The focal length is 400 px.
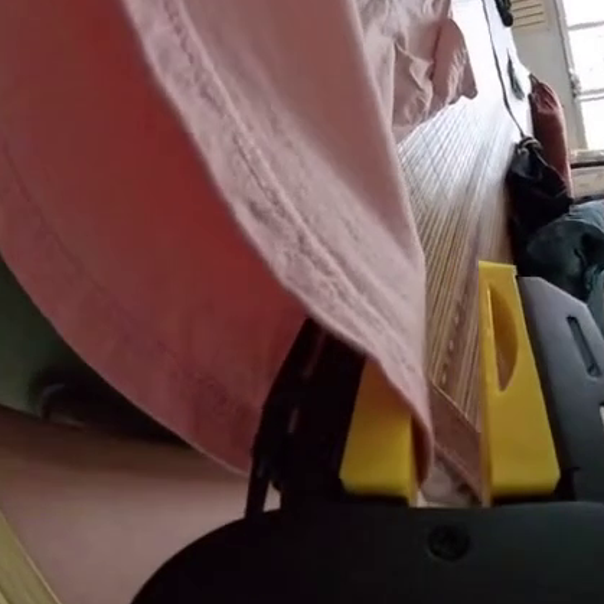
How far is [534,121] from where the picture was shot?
6.269 ft

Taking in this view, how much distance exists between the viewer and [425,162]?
0.670 m

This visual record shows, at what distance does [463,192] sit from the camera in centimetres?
82.5

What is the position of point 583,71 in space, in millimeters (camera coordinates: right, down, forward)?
(4170, -3550, 4511)

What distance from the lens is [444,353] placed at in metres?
0.627

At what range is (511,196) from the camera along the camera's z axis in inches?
46.40

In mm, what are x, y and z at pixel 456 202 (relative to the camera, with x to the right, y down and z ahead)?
(314, -203, 782)

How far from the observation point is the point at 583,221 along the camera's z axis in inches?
40.56

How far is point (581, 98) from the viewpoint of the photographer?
15.669 ft

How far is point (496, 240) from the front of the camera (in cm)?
98.3

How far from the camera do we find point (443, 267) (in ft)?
2.264
